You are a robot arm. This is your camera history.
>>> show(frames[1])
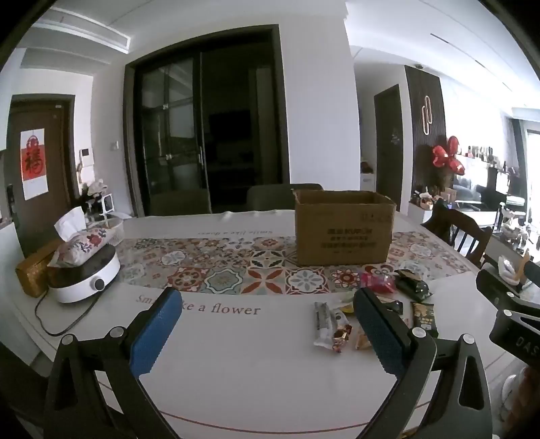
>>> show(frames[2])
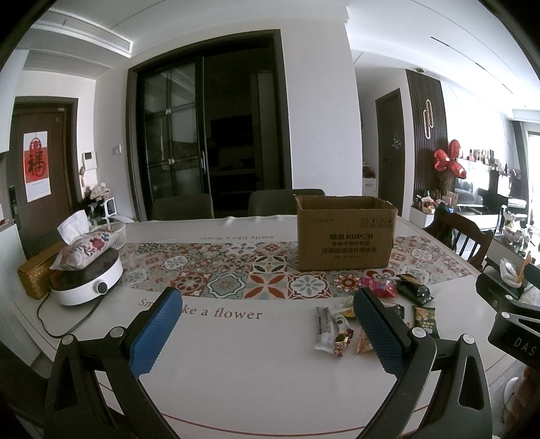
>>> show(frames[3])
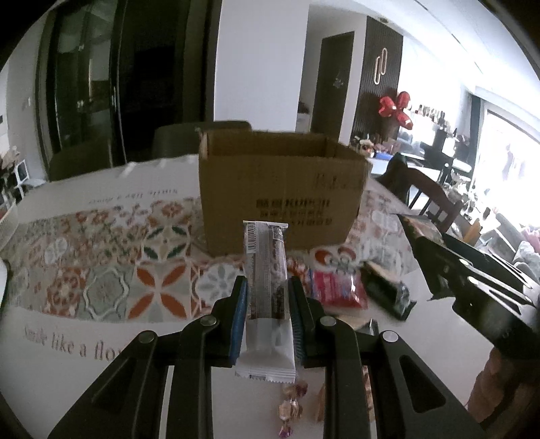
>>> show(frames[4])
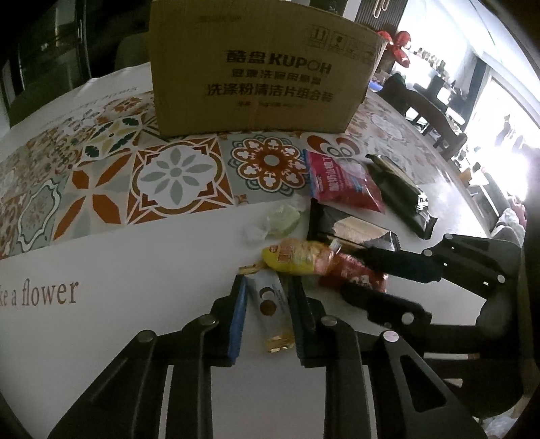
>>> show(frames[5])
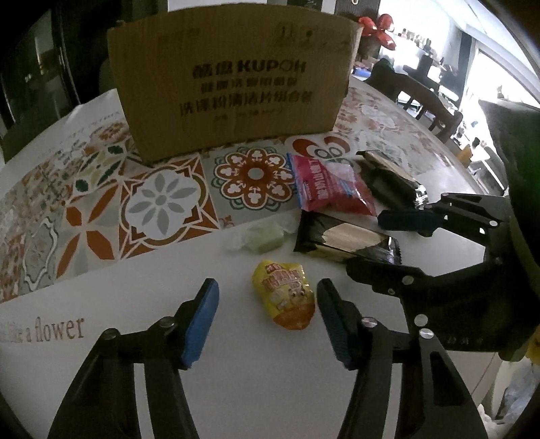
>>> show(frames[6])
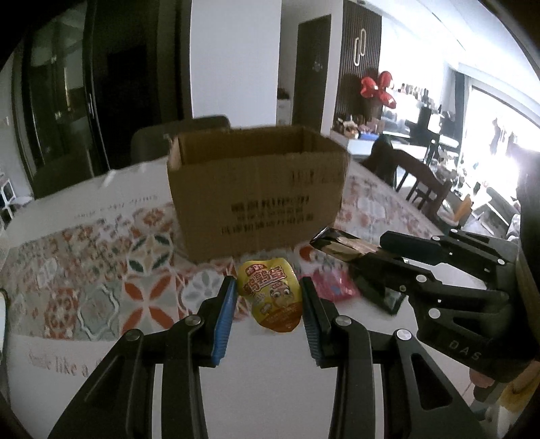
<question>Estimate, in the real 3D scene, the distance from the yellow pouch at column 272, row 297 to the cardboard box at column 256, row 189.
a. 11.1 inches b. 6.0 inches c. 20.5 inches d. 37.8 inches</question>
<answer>b</answer>
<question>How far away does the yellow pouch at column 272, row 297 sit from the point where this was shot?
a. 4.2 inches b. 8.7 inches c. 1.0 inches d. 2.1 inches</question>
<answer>a</answer>
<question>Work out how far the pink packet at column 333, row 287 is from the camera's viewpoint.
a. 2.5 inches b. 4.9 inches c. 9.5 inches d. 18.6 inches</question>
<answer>c</answer>
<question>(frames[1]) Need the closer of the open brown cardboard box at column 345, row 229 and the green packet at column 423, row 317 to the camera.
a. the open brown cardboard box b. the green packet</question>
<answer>b</answer>
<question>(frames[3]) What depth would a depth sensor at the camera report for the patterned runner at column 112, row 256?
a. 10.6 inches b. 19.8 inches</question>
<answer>a</answer>
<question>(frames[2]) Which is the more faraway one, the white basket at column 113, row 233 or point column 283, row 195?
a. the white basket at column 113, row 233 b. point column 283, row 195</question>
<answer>b</answer>
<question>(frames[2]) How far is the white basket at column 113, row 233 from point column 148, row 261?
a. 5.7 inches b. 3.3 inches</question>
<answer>a</answer>
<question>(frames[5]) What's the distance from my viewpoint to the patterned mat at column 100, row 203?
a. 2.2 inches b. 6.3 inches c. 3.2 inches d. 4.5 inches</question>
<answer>b</answer>
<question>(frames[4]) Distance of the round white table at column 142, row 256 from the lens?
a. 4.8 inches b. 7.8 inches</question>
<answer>a</answer>
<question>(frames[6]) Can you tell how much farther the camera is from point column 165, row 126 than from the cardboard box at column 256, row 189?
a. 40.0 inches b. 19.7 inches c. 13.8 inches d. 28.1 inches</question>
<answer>c</answer>
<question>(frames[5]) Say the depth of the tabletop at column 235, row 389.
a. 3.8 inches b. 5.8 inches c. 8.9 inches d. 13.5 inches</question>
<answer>a</answer>
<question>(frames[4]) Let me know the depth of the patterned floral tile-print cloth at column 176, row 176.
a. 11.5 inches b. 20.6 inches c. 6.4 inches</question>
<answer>c</answer>
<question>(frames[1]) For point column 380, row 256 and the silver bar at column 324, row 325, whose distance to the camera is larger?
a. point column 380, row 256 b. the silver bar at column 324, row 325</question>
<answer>a</answer>
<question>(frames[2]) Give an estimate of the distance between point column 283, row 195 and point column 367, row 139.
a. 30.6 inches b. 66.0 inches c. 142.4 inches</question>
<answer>c</answer>
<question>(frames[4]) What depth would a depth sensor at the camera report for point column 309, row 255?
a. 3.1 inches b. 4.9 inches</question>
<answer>b</answer>
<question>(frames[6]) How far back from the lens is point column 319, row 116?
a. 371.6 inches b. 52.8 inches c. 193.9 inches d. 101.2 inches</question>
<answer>d</answer>
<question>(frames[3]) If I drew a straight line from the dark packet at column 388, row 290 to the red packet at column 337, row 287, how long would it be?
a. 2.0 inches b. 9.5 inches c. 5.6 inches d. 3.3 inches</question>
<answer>d</answer>
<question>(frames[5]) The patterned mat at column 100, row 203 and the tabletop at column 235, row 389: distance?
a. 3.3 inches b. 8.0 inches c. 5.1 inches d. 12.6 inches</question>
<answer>b</answer>
